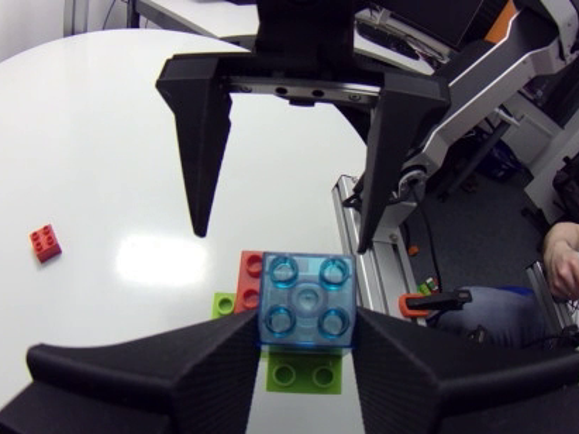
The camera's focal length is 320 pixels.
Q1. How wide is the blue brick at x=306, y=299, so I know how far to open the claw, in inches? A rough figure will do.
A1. Roughly 1 inch

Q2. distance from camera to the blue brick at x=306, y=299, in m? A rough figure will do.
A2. Roughly 0.10 meters

